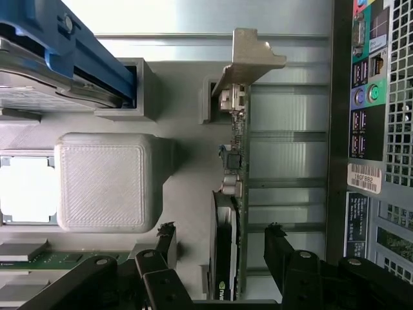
point (348, 46) depth estimate (centimeters): 19.4
larger camera distance the slim green circuit board near (240, 187) or the silver metal bracket near (248, 58): slim green circuit board
the black cooler near (223, 258) camera depth (centimeters): 13.9
depth to point (266, 295) (centimeters): 22.7
estimated depth of point (291, 27) (centimeters): 20.7
point (196, 176) observed depth (centimeters): 21.2
point (145, 106)/point (321, 48) closer to camera: point (145, 106)
viewer distance to point (86, 155) (centimeters): 6.9
